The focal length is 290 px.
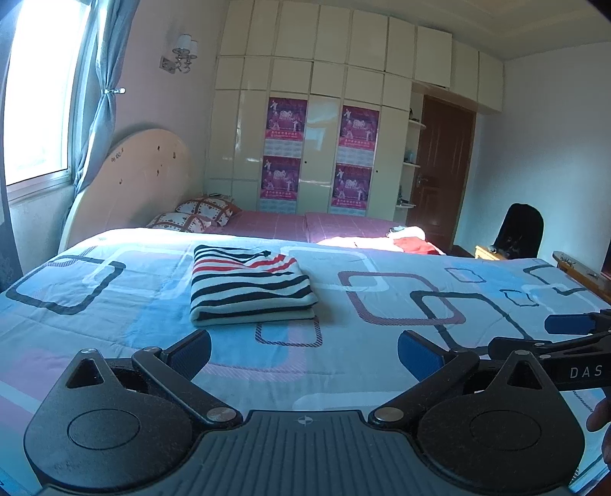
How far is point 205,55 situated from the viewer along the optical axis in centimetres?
202.2

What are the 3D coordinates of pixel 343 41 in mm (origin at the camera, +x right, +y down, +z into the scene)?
(388, -2323, 2299)

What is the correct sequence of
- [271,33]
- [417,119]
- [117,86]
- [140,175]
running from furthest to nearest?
[417,119] → [271,33] → [140,175] → [117,86]

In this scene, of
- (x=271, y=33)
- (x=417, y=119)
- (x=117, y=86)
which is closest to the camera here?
(x=117, y=86)

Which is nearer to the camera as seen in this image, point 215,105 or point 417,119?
point 215,105

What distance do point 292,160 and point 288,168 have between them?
0.292 feet

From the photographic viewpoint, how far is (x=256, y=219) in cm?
229.5

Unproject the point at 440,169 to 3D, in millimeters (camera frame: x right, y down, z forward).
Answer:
(1807, -1275, 3405)

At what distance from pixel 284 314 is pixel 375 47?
3104mm

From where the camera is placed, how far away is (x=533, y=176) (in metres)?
2.288

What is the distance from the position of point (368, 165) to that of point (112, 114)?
253.8 centimetres

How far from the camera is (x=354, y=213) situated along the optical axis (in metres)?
3.134

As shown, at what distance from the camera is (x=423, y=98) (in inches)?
117.28

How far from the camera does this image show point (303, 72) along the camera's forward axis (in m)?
2.455

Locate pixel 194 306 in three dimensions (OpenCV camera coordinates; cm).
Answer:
(-19.3, 7.3, 47.1)

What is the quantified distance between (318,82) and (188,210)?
1.839 m

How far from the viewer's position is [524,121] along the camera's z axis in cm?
226.3

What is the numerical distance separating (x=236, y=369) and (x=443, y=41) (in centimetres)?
367.2

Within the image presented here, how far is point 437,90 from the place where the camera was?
2.678 m

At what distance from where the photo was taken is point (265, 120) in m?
2.657

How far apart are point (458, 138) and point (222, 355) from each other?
13.222 ft

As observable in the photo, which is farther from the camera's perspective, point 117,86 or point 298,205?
point 298,205

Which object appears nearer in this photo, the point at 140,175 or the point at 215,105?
the point at 140,175
